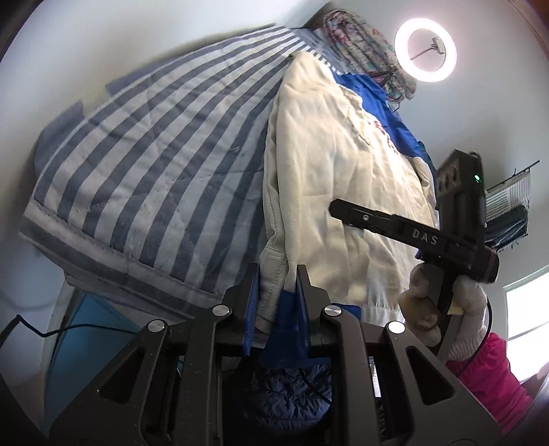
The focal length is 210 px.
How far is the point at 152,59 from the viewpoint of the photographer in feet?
0.53

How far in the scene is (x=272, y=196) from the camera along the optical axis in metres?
0.17

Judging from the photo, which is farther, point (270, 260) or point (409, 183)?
point (409, 183)

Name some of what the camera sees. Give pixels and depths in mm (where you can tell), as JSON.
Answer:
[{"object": "striped bed quilt", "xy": [154, 161], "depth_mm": 140}, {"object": "wire rack", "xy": [508, 206]}, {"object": "large cream jacket", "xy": [329, 178]}, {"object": "blue cuff", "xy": [287, 329], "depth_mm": 107}, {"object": "ring light", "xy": [425, 55]}, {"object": "dark blue quilted garment", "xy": [292, 398]}]

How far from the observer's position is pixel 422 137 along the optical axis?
1647 mm

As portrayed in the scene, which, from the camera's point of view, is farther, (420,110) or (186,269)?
(420,110)

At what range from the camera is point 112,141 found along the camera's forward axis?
0.387ft

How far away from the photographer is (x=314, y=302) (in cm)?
8.8

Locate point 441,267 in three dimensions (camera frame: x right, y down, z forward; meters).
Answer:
(0.138, 0.042, 0.130)

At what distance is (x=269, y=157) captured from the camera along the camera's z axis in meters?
0.19

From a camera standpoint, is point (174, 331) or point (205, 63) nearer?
point (174, 331)

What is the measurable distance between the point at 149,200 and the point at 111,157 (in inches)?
1.86

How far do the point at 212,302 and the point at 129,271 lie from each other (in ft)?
0.20

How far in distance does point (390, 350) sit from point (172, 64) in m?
0.30

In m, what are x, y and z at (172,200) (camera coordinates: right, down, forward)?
(-0.074, -0.012, 0.140)

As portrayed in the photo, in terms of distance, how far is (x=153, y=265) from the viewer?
117mm

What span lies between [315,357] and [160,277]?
104 mm

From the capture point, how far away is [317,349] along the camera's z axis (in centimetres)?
6.5
